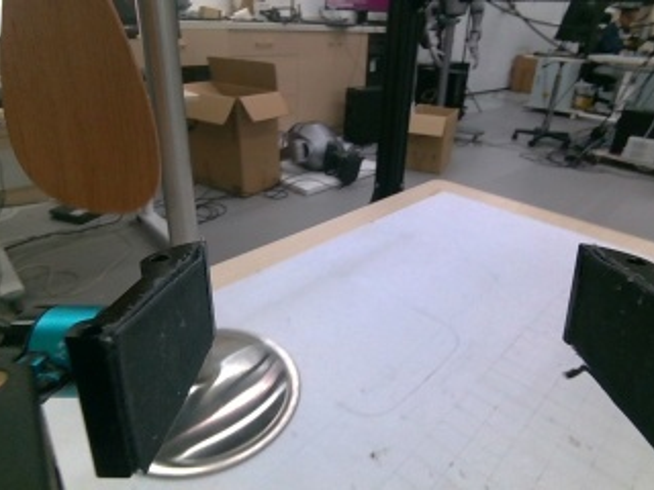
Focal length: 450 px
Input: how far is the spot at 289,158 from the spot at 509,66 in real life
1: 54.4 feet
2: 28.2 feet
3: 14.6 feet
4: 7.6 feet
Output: 3
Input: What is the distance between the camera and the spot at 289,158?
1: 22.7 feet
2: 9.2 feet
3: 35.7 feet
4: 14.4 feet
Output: 2
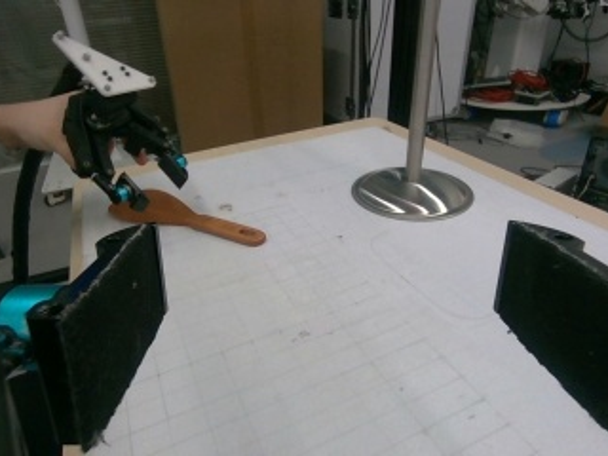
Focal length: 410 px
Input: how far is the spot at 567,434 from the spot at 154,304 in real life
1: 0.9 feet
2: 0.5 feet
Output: 1
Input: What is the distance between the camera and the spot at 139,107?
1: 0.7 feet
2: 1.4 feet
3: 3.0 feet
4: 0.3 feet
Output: 2
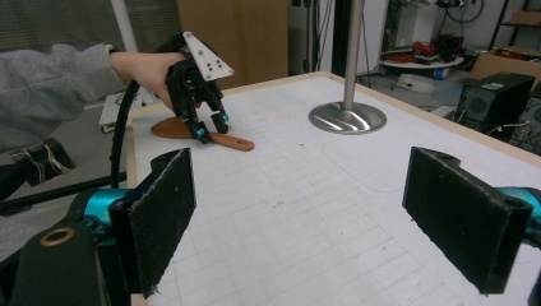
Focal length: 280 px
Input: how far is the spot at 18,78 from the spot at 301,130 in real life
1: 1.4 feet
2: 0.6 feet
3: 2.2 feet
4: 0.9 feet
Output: 1
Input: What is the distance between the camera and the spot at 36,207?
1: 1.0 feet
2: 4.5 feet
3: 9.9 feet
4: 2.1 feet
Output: 2
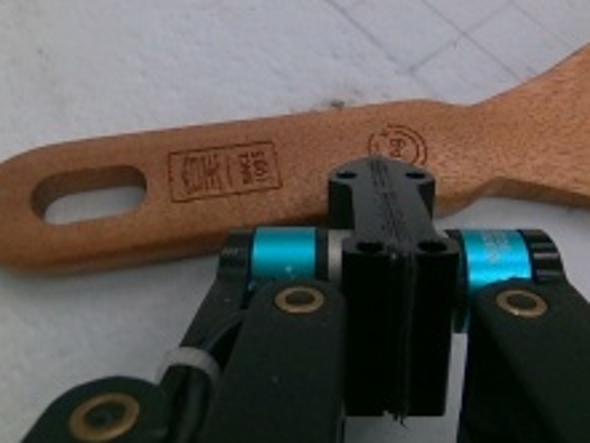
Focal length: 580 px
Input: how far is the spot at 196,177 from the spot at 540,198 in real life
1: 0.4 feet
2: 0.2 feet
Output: 2
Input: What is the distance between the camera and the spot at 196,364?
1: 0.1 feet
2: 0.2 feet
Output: 2
